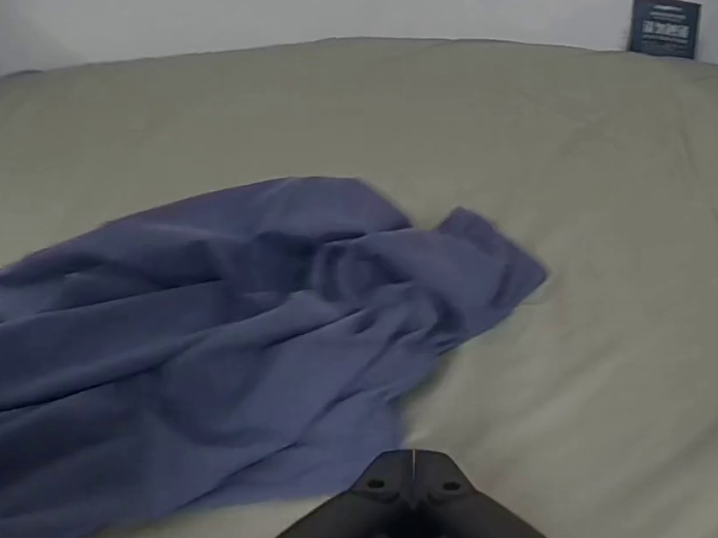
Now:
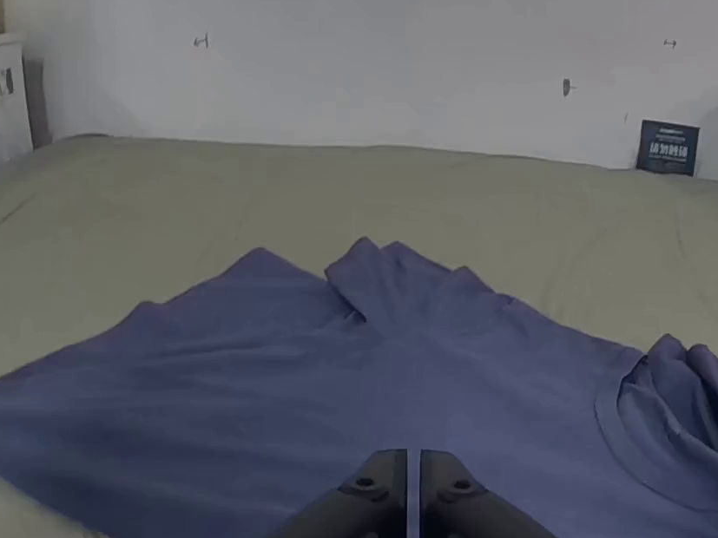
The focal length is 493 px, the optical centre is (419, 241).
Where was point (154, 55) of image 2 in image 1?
out of view
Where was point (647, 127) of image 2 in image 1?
[639, 2]
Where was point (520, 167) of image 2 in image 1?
[484, 53]
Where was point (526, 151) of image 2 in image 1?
[496, 34]
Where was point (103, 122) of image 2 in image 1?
[30, 57]
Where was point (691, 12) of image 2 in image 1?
out of view
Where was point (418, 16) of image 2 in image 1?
out of view
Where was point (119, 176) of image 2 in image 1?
[22, 116]
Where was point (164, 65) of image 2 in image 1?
out of view
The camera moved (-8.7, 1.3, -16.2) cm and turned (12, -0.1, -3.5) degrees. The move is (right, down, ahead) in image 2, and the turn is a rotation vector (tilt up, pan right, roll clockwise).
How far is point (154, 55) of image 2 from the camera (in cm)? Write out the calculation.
Match in image 1: out of view, so can't triangulate
Estimated depth ≈ 120.4 cm
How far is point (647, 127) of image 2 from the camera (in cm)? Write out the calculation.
Match in image 1: (639, 2)
Lens distortion: too large to triangulate
Estimated depth ≈ 119.7 cm
